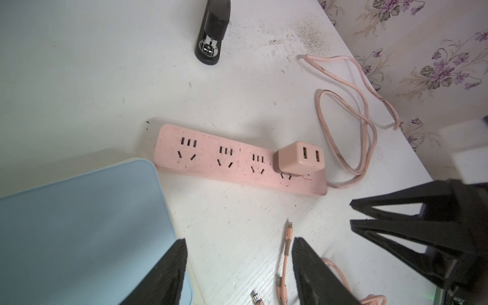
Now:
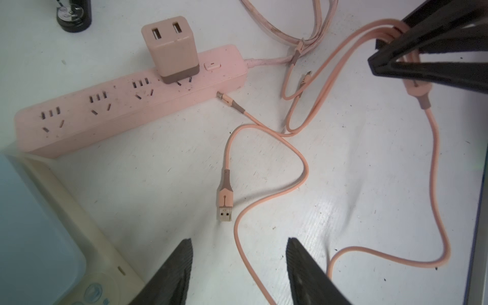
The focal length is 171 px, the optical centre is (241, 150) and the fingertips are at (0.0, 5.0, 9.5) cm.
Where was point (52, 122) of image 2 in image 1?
[186, 151]
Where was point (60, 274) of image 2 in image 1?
out of view
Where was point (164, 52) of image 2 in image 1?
[300, 166]
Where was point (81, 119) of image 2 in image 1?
[208, 162]
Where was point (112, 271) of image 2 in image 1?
out of view
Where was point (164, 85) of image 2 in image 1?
[273, 171]
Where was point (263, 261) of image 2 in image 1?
out of view
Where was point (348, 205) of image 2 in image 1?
out of view
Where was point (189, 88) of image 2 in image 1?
[287, 184]
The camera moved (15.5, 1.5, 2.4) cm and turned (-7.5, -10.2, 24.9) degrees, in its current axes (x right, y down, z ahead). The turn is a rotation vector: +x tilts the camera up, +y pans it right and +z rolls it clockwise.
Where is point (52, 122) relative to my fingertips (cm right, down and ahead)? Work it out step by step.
Same point in image 1: (186, 151)
Lens distortion: small
With the camera's turn undone = (186, 151) rotated by (7.5, 10.2, -24.9) degrees = (218, 145)
Parallax in x = 218 - 52 = 166 px
Pixels from centre = 218 - 241 = -23 px
Depth = (focal length · move right - pixels from centre · move ahead) / parallax = (171 · 15.5 - (-23) · 2.4) / 166 = (2650.5 - (-55.2)) / 166 = 2705.7 / 166 = 16.3 cm
Right of the camera ≈ -18.0 cm
Down from the camera ≈ -2.5 cm
Offset = (right, down, depth) - fingertips = (-18.0, -2.5, 16.3) - (0.0, 5.0, 9.5) = (-18.0, -7.5, 6.8) cm
Between the fingers? no
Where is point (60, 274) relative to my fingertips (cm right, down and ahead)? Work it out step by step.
Same point in image 1: out of view, so can't triangulate
Depth by eye ≈ 12.5 cm
Right of the camera ≈ -13.2 cm
Down from the camera ≈ 8.5 cm
Offset = (right, down, depth) - fingertips = (-13.2, 8.5, 12.5) - (0.0, 5.0, 9.5) = (-13.2, 3.5, 3.0) cm
Between the fingers? no
